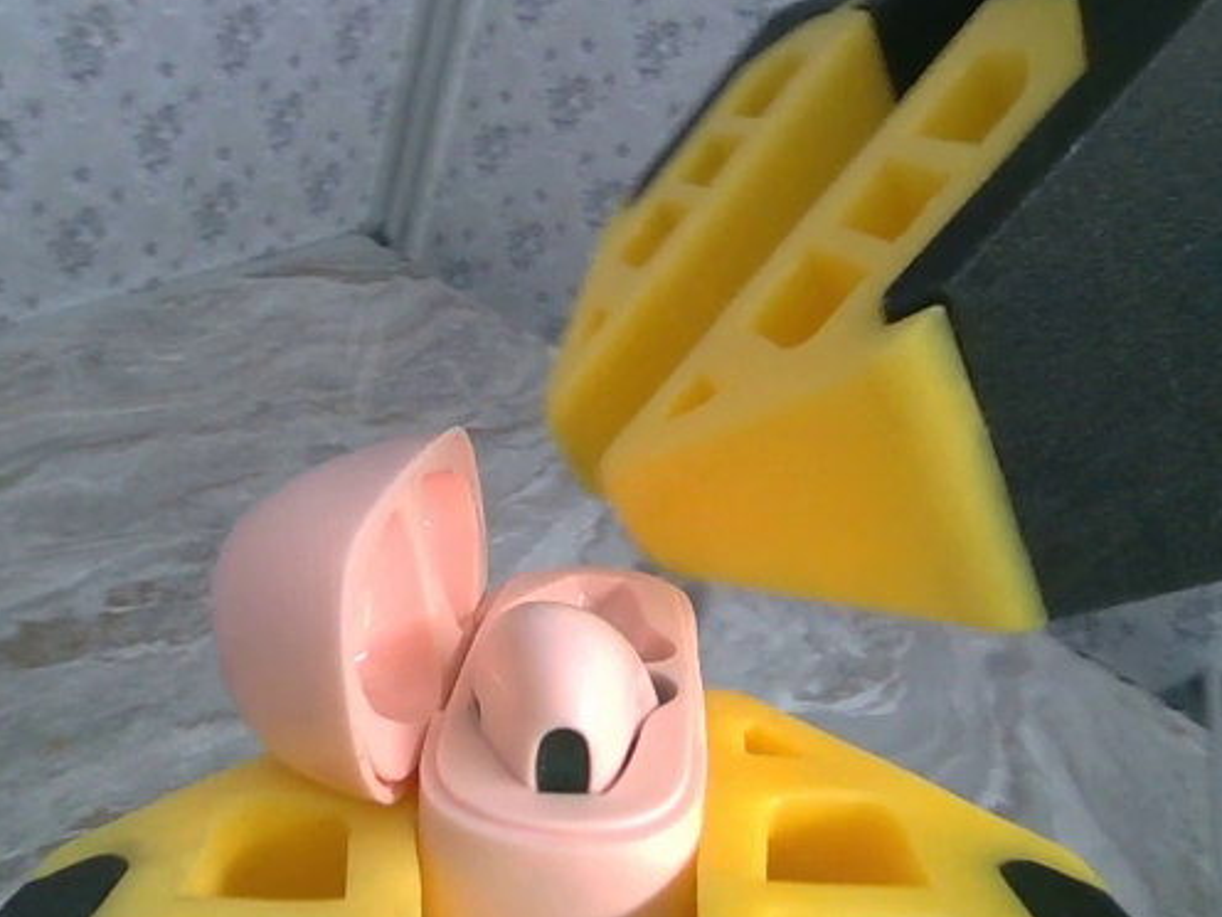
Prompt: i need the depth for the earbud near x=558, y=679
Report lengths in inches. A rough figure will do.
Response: roughly 3 inches

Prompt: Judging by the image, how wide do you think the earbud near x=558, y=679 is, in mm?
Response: roughly 14 millimeters

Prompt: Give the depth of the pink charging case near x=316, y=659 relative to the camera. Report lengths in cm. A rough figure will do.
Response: roughly 6 centimeters

